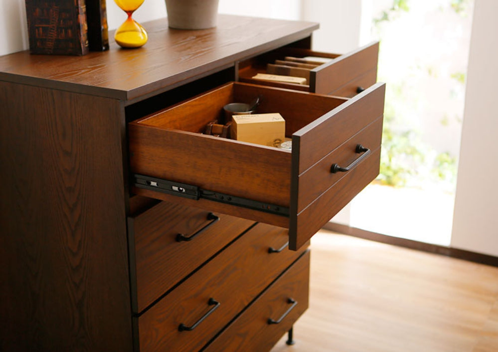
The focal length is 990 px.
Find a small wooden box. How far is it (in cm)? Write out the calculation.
Pixel: (259, 129)
Edge pixels: (231, 127), (284, 131)
Size in the image = sqrt((284 - 231)**2 + (131 - 127)**2) = 53 px
Actual size ~ 10.6 cm
Distance from the camera = focal length * actual size / size in the image = 990 * 10.6 / 53 = 198.0 cm
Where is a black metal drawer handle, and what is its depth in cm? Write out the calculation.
Pixel: (202, 318)
Edge pixels: (178, 330), (219, 302)
Size in the image = sqrt((219 - 178)**2 + (330 - 302)**2) = 50 px
Actual size ~ 10.6 cm
Distance from the camera = focal length * actual size / size in the image = 990 * 10.6 / 50 = 209.9 cm
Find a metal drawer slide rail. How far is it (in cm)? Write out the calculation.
Pixel: (204, 193)
Edge pixels: (135, 180), (287, 211)
Size in the image = sqrt((287 - 135)**2 + (211 - 180)**2) = 155 px
Actual size ~ 28.7 cm
Distance from the camera = focal length * actual size / size in the image = 990 * 28.7 / 155 = 183.3 cm
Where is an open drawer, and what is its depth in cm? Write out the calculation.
Pixel: (262, 166)
Edge pixels: (130, 160), (378, 152)
Size in the image = sqrt((378 - 130)**2 + (160 - 152)**2) = 248 px
Actual size ~ 45.8 cm
Distance from the camera = focal length * actual size / size in the image = 990 * 45.8 / 248 = 182.8 cm
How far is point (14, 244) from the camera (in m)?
2.050
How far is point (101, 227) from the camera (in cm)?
192.8
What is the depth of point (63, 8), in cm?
203.1
